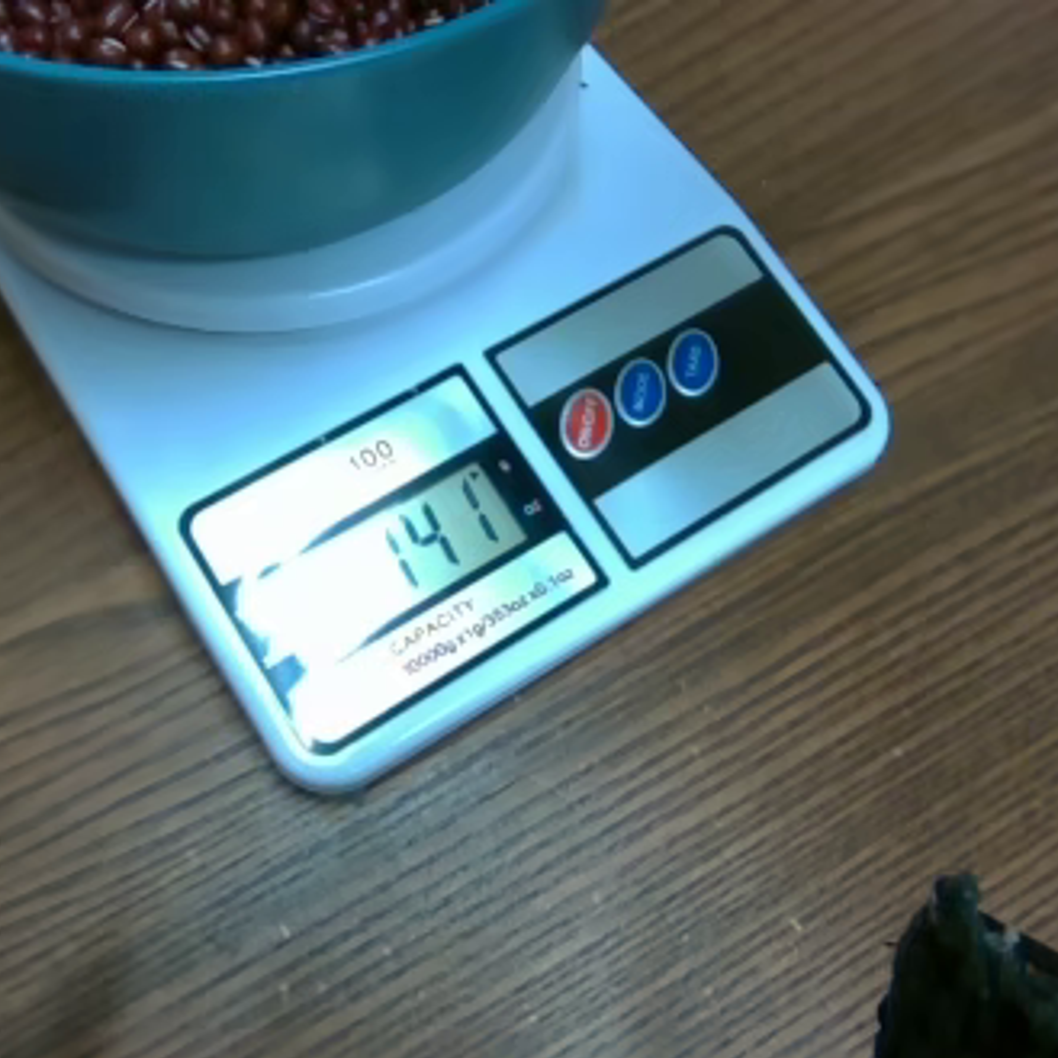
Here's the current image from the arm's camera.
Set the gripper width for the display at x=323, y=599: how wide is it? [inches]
0.8
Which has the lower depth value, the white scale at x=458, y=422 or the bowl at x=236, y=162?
bowl
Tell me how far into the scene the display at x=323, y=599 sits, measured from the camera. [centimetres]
20.3
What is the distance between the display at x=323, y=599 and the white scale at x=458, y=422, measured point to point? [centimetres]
4.7
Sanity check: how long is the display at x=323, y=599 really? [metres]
0.055
